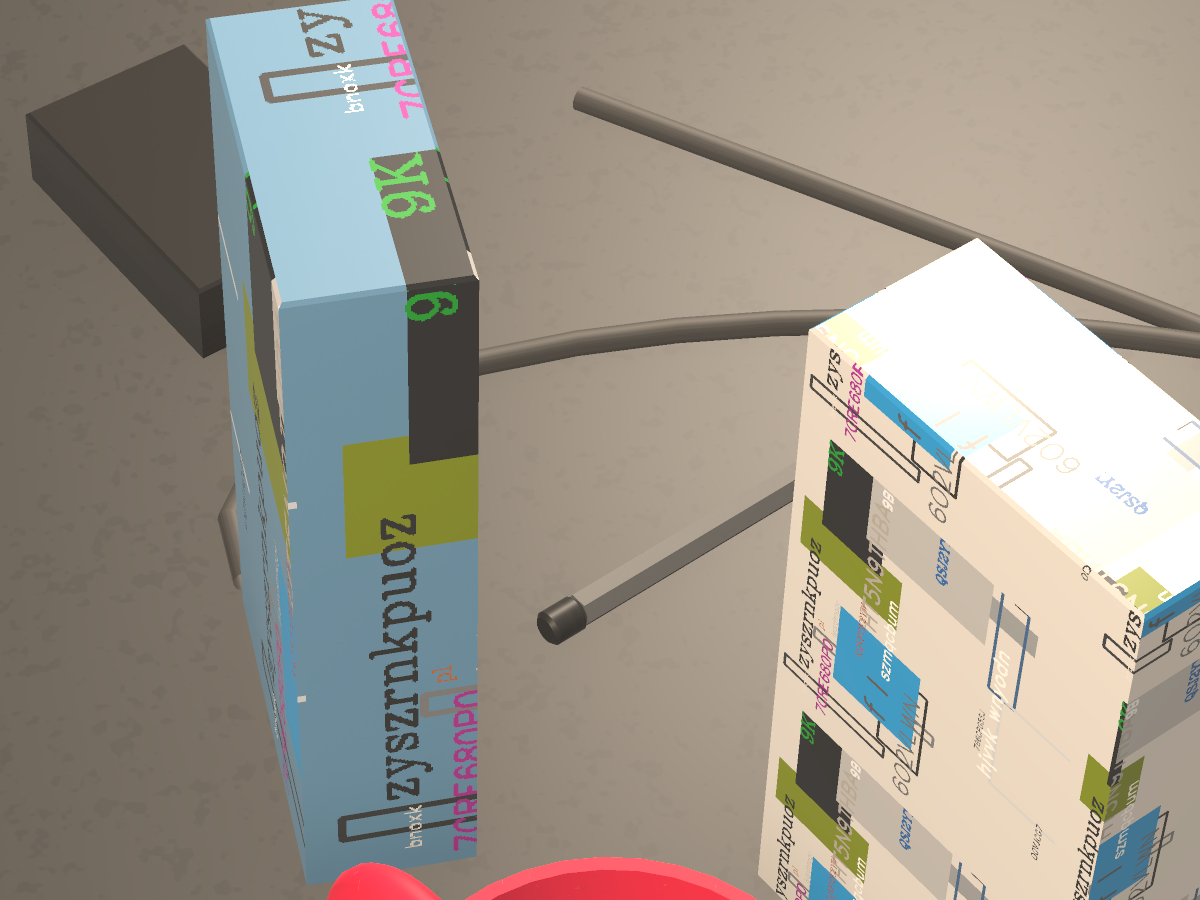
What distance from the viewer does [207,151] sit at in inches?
36.46

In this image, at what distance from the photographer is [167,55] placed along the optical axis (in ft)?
3.12

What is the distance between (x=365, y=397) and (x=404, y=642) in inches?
2.82

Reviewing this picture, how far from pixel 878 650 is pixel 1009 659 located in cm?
4.3

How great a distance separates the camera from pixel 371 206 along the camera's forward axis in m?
0.69

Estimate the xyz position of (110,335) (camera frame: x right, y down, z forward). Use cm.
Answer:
(-11.9, -2.8, 91.4)

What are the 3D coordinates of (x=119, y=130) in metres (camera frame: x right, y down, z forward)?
(-0.119, -0.079, 0.931)

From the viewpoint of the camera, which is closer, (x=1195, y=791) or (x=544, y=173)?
(x=1195, y=791)

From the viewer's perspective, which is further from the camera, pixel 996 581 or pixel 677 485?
pixel 677 485

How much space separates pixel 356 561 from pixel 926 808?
121 millimetres

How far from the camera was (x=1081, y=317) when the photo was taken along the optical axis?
0.93 meters

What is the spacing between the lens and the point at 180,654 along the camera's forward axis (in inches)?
33.22

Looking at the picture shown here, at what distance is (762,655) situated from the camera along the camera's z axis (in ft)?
2.78

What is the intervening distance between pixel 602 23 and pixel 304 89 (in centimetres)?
29.4

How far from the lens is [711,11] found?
3.297 feet

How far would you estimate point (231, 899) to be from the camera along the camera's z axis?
2.615 ft

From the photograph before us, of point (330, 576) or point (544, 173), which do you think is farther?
point (544, 173)
